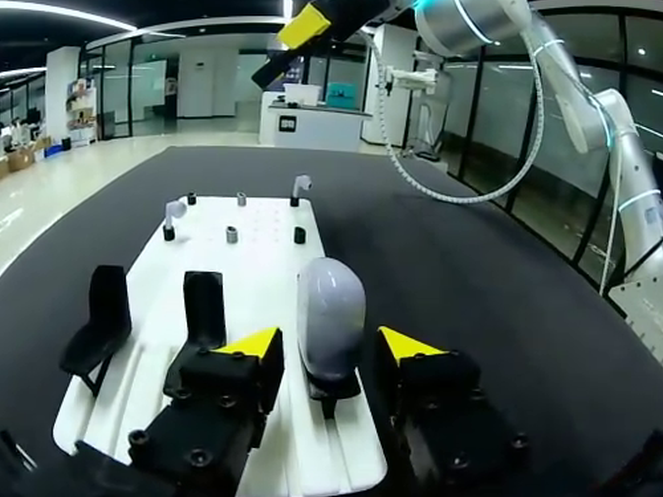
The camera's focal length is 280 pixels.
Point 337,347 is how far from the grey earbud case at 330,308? 1.6 centimeters
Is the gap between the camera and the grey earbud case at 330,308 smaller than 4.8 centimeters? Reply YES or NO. NO
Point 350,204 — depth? 35.4 centimeters
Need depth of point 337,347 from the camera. 9.7 centimeters
